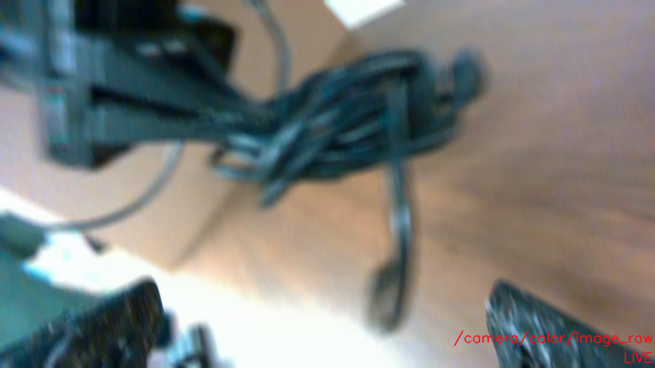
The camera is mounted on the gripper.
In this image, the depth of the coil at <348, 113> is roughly 15 cm.
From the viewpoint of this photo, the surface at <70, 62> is 14 cm away.
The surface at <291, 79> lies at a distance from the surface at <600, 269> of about 80 cm.
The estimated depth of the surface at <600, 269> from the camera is 19 cm.
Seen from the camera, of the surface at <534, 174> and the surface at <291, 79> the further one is the surface at <291, 79>.
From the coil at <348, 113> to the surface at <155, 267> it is 81 cm.
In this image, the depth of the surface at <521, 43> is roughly 35 cm.
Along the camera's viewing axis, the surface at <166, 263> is 80 cm out.
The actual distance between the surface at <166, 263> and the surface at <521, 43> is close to 82 cm.
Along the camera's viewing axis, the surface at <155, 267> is 79 cm out.
